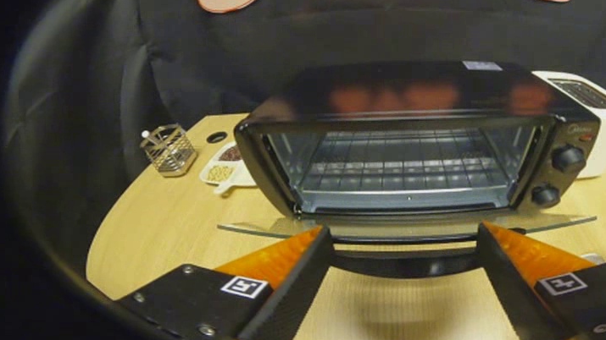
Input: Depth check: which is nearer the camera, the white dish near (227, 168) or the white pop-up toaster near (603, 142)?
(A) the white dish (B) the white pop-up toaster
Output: (B) the white pop-up toaster
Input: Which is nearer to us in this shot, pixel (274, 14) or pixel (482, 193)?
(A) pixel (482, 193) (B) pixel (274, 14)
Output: (A) pixel (482, 193)
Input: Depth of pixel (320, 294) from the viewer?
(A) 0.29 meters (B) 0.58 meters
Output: (A) 0.29 meters
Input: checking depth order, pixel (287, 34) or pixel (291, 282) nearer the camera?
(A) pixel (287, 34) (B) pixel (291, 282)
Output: (B) pixel (291, 282)
